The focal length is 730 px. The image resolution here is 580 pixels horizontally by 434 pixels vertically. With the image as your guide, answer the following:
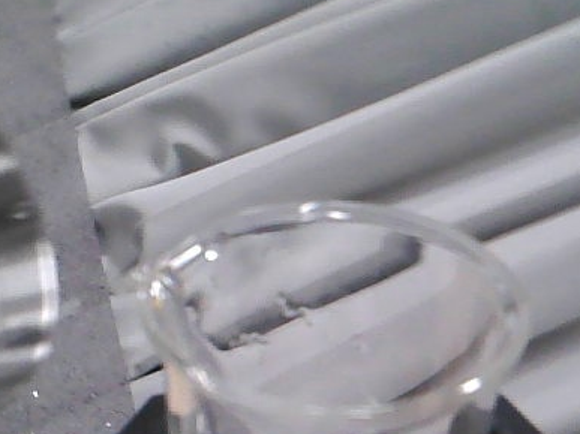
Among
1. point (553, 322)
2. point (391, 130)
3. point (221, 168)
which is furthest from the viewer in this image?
point (221, 168)

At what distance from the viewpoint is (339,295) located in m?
0.11

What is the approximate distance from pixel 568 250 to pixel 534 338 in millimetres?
78

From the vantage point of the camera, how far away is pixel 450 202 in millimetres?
603

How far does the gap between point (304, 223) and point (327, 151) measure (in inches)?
21.43

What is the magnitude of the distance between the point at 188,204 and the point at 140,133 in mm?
120

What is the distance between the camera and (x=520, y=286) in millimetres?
548

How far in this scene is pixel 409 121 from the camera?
0.63 metres

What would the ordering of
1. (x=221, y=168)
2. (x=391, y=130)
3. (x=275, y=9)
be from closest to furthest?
(x=391, y=130) < (x=221, y=168) < (x=275, y=9)

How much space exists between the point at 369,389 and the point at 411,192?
0.56 meters

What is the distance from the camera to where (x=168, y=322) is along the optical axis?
0.08m

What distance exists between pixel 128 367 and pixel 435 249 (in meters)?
0.58

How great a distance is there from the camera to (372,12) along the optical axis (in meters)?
0.68

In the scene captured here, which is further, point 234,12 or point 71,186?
point 234,12

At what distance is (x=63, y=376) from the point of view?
21.53 inches

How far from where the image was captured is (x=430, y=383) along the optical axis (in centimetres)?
11.9

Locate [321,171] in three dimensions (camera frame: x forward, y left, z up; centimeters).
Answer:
(64.9, -2.8, 4.0)

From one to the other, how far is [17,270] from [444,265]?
6.7cm

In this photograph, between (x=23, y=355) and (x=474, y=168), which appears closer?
(x=23, y=355)

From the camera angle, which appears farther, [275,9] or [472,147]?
[275,9]

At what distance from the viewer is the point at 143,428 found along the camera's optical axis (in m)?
0.10

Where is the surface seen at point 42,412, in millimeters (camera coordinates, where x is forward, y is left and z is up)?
(501, 166, -132)

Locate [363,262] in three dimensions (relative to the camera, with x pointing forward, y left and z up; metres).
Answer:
(0.103, -0.010, -0.006)
